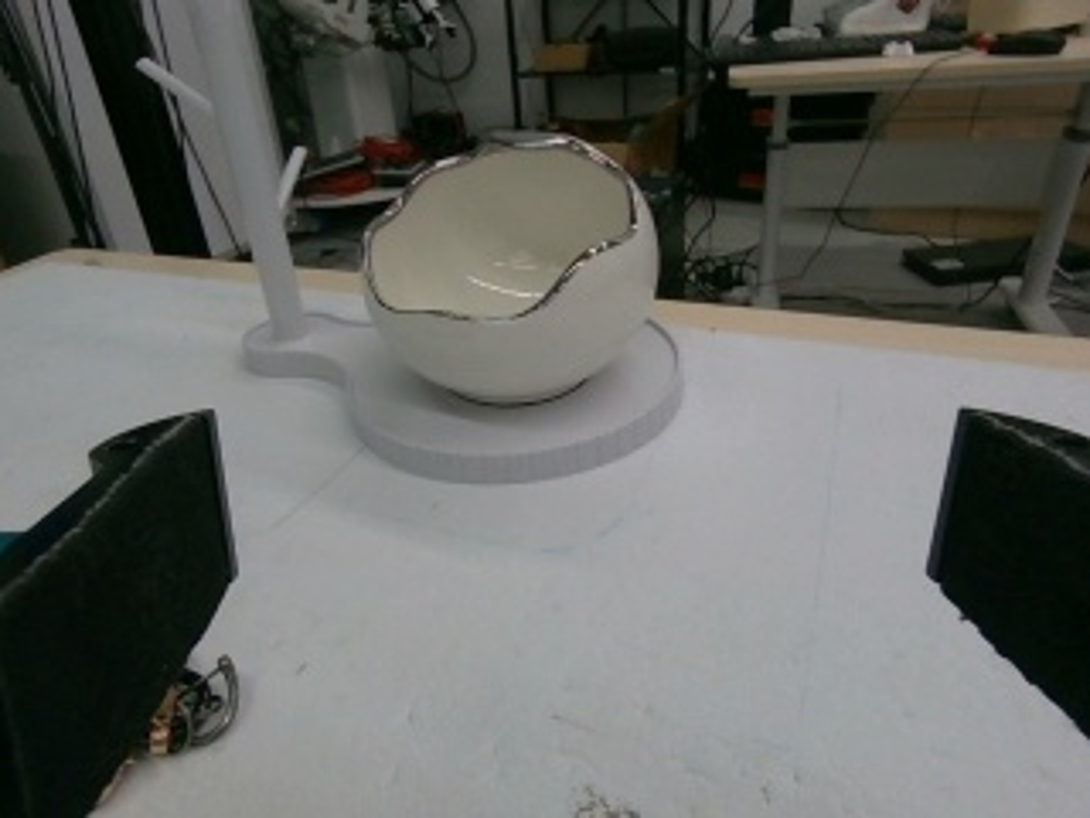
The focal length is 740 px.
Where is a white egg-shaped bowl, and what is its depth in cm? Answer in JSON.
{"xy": [512, 260], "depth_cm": 38.8}
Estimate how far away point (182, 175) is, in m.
1.449
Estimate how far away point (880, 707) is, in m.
0.209
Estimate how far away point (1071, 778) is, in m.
0.188
